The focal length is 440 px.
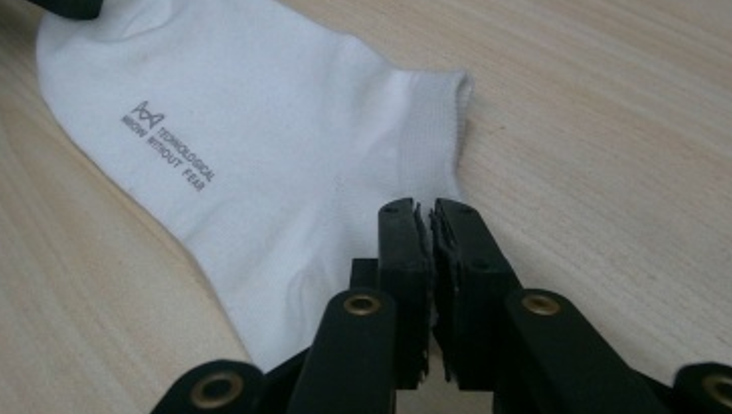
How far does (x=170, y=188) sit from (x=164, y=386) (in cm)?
5.7

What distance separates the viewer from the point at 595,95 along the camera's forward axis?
0.411 feet

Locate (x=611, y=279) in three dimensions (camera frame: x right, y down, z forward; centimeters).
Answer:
(6.0, 1.8, 10.4)

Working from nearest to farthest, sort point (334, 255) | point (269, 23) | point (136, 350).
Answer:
point (334, 255), point (136, 350), point (269, 23)

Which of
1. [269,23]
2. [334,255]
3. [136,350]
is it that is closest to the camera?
[334,255]

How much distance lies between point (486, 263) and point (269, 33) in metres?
0.119

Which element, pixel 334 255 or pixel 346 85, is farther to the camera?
pixel 346 85

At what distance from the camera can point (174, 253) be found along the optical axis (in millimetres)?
128

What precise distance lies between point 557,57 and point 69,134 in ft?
0.530

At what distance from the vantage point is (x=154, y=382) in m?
0.114

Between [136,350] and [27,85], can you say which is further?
[27,85]

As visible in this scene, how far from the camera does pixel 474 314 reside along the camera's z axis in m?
0.073

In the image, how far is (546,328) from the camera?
0.205 feet

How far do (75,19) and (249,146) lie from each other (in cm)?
8.8

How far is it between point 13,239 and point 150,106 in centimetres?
5.8

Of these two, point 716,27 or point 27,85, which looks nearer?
point 716,27

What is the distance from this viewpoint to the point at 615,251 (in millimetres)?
107

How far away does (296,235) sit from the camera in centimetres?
10.1

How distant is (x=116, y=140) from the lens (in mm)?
147

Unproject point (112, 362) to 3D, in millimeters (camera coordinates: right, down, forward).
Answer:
(-67, 41, 118)

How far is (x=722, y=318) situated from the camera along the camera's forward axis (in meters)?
0.097

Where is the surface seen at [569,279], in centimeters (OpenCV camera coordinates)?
(5.0, 1.8, 10.6)

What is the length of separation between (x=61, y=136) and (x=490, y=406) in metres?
0.160
